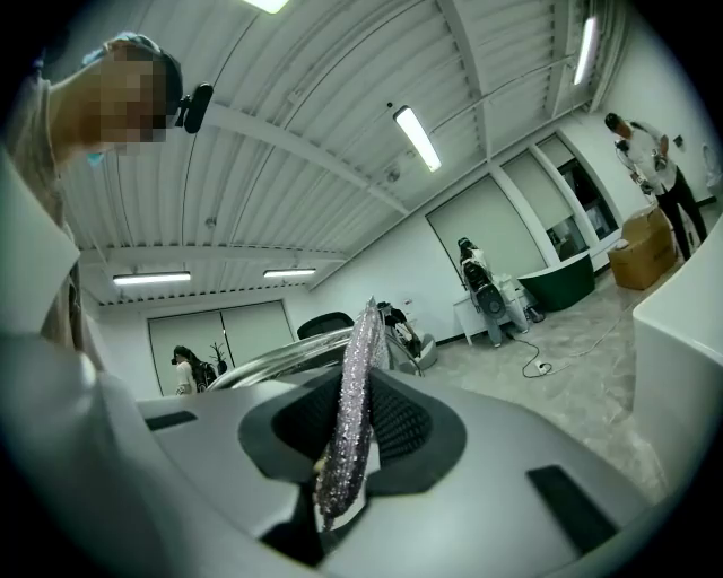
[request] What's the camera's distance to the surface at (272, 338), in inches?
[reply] 167.4
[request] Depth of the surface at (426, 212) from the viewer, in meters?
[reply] 3.330
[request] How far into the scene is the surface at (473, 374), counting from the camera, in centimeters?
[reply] 163.1
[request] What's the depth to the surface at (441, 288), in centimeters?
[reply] 322.7
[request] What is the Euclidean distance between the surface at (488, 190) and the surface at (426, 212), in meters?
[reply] 1.340
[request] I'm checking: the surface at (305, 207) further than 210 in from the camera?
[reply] No
